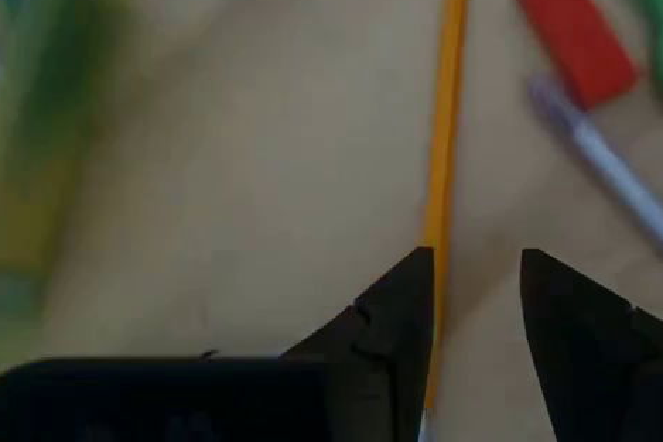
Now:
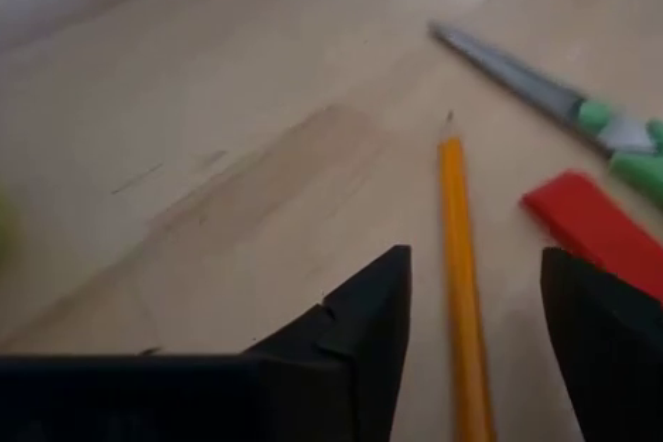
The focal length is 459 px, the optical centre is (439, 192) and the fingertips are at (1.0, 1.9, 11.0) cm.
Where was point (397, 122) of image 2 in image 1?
out of view
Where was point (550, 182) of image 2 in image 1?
out of view
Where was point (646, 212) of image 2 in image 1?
[623, 8]
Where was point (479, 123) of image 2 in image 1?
out of view
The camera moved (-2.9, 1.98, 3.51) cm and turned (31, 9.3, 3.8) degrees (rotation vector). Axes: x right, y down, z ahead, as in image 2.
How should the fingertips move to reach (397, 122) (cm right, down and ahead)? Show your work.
Same point in image 1: out of view, so can't triangulate
Depth: about 15.9 cm
Right of the camera = (x - centre x) * depth / focal length = (397 - 439) * 15.9 / 459 = -1.5 cm
Down from the camera = (y - centre y) * depth / focal length = (122 - 192) * 15.9 / 459 = -2.4 cm
From the fingertips = (right, down, depth) - fingertips = (-1.5, -2.4, 15.9) - (1.0, 1.9, 11.0) = (-2.5, -4.3, 4.9) cm
If I closed now, would that point be between the fingertips? no
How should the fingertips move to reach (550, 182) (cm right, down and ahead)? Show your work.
Same point in image 1: out of view, so can't triangulate
Depth: about 14.1 cm
Right of the camera = (x - centre x) * depth / focal length = (550 - 439) * 14.1 / 459 = 3.4 cm
Down from the camera = (y - centre y) * depth / focal length = (182 - 192) * 14.1 / 459 = -0.3 cm
From the fingertips = (right, down, depth) - fingertips = (3.4, -0.3, 14.1) - (1.0, 1.9, 11.0) = (2.4, -2.2, 3.1) cm
If I closed now, would that point be between the fingertips? no
